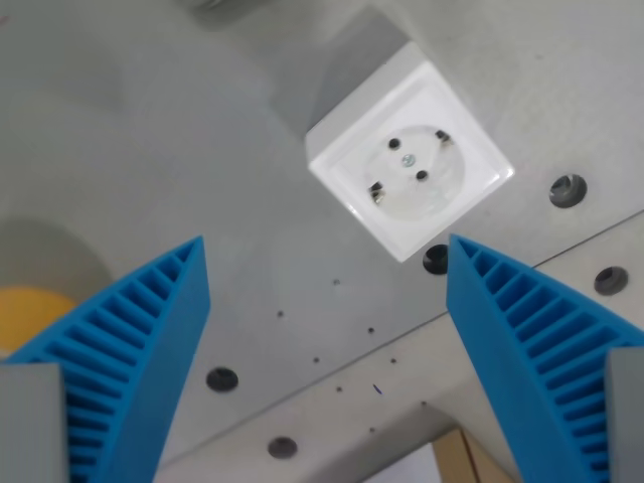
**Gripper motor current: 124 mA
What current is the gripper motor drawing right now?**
124 mA

**If you measured straight from the spot at 257,88 to the grey table seen at 151,151 with a ruler, what would you get?**
0.059m

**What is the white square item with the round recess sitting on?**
It is sitting on a grey surface with holes in it.

**Say the depth of the grey table seen at 151,151.**
0.288m

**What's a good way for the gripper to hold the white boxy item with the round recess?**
Gently, by two opposite sides

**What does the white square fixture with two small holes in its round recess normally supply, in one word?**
Electricity

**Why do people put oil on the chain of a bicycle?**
Oil reduces friction and wear and helps keep the chain from rusting.

